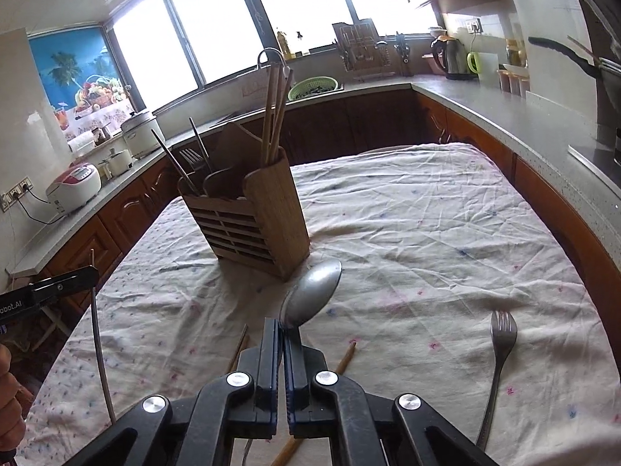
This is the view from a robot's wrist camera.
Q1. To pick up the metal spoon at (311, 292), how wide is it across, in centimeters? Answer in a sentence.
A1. The metal spoon at (311, 292) has a width of 1.4 cm.

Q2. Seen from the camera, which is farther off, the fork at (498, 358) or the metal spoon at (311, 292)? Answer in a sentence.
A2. Between the metal spoon at (311, 292) and the fork at (498, 358), the one that lies farther from the camera is the fork.

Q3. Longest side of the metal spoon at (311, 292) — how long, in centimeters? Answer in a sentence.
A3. A ruler laid along the metal spoon at (311, 292) would read about 3.4 cm.

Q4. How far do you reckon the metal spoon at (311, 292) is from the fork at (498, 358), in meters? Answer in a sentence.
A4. The distance of the metal spoon at (311, 292) from the fork at (498, 358) is about 0.192 m.

